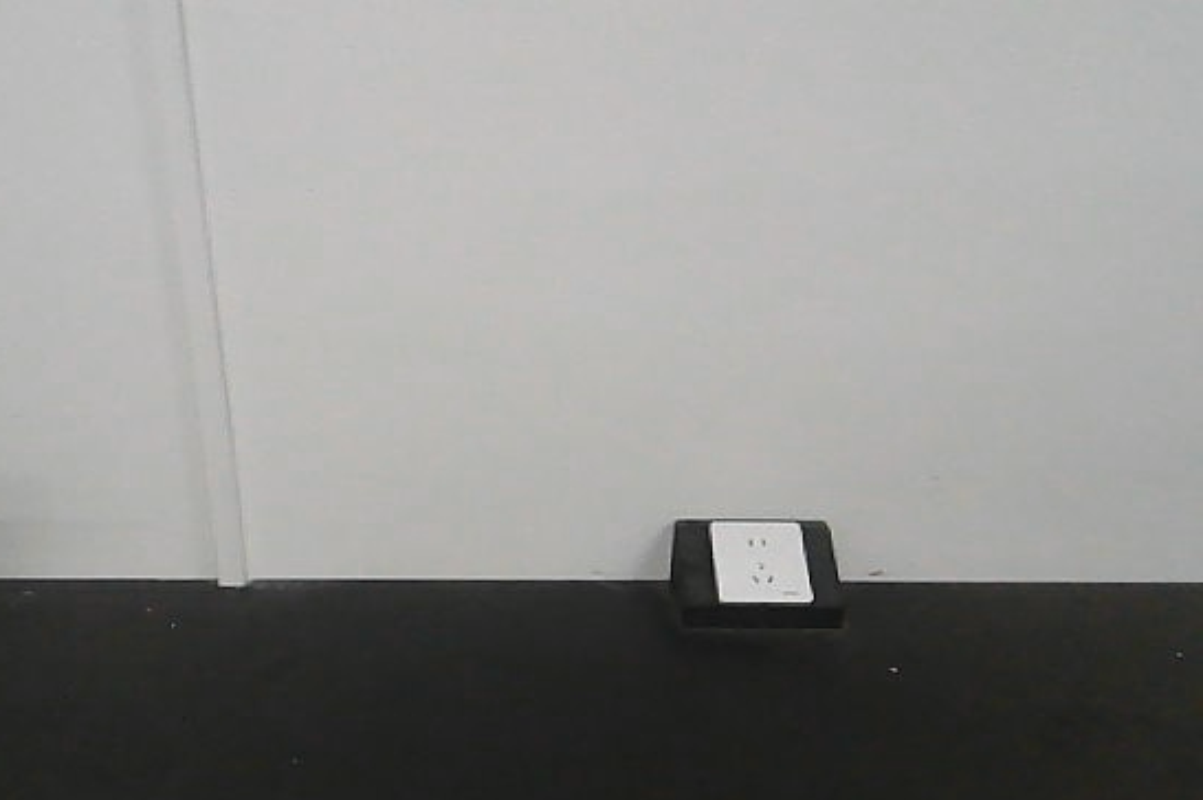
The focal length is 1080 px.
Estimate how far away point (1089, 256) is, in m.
0.941
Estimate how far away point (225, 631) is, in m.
0.992
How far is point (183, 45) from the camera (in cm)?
87.4
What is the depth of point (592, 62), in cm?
88.1
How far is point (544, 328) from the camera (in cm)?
96.9
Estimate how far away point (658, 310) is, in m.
0.965
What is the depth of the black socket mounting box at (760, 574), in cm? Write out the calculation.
Edge pixels: (760, 517), (760, 631)
True size ≈ 11.2 cm
Apparent size = 631 - 517 = 114 px
Distance from the camera = focal length × true size / apparent size = 1080 × 11.2 / 114 = 106.1 cm
